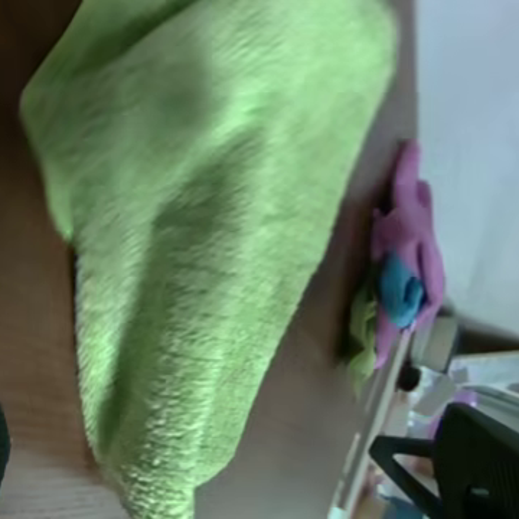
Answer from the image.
Q: Would moving the gripper 15 cm in its pointing direction leave it still before the cloth at x=201, y=101?
A: No
Q: left/right distance from the fingertips to the cloth at x=201, y=101
Tell me briefly.
A: It's 0.4 cm left.
Q: How much do I need to move up or down, in my own frame, to center the gripper on the cloth at x=201, y=101? Tell me briefly.
A: The cloth at x=201, y=101 is 5.1 cm up.
